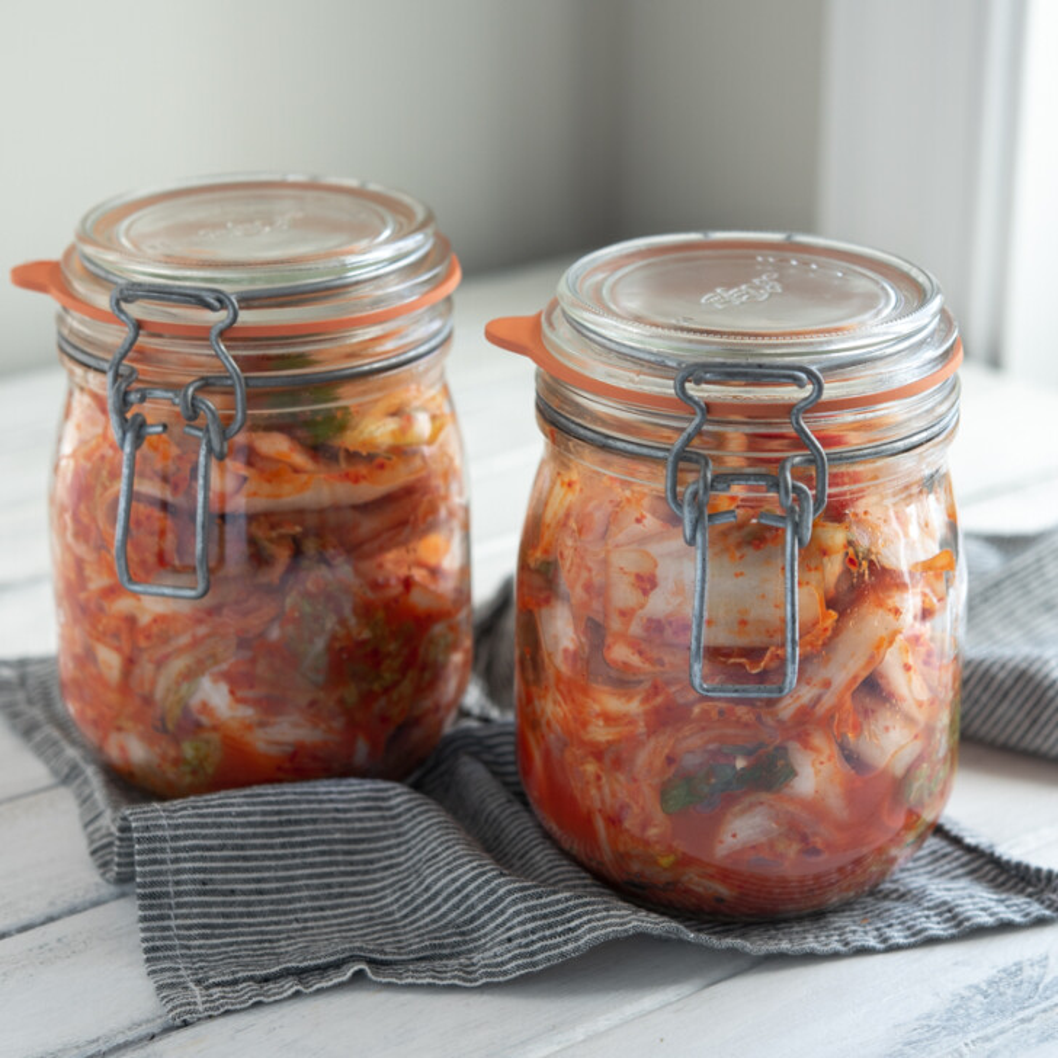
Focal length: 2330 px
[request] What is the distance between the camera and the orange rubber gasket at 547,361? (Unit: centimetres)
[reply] 55.3 centimetres
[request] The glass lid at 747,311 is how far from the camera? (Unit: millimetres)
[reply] 554 millimetres
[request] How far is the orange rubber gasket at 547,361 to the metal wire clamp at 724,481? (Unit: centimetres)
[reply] 5.6 centimetres
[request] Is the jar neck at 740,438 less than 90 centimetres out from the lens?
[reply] yes
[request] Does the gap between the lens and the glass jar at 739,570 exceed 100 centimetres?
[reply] no
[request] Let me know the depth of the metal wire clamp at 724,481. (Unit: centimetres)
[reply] 52.5 centimetres
